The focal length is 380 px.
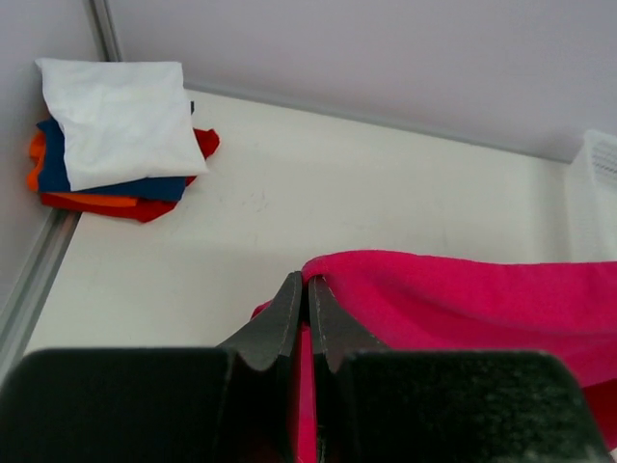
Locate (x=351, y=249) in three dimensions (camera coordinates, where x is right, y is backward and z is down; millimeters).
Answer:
(66, -617, 19)

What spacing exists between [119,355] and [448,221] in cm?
71.0

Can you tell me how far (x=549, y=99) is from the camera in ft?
2.468

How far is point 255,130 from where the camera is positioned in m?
0.709

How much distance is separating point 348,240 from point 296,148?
21.0 centimetres

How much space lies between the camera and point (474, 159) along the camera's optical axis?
79.2 centimetres

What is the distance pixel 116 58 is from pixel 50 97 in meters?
0.275

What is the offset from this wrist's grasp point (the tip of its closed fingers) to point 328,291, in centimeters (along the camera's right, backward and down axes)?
(0.7, 3.0, 0.0)

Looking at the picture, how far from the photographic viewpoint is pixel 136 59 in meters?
0.714

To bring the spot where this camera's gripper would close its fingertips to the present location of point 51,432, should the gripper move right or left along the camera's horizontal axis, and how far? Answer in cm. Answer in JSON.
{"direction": "left", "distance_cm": 1.9}

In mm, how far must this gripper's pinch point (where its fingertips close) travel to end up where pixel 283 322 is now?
56

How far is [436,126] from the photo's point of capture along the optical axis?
823 millimetres

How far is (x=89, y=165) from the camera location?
18.16 inches

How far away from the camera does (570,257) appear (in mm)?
705

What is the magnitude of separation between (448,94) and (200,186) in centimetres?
51.6

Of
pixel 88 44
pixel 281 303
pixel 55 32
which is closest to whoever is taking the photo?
pixel 281 303

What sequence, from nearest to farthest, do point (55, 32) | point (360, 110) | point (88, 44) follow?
point (55, 32) < point (88, 44) < point (360, 110)

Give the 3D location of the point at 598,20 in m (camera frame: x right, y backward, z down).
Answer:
(0.476, -0.622, -0.359)

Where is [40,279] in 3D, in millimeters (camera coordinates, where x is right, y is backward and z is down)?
(-368, -509, 57)

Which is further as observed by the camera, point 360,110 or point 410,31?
point 360,110

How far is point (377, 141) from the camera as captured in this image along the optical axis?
76.0 cm

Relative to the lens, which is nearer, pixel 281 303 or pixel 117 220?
pixel 281 303

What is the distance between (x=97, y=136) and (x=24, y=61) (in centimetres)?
13.6

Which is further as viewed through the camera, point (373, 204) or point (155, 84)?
point (373, 204)

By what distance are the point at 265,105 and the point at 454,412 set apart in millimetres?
775

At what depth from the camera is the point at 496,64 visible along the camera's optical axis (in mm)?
692

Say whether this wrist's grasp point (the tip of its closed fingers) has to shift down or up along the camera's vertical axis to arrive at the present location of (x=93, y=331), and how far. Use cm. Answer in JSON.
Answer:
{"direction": "down", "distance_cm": 10.3}
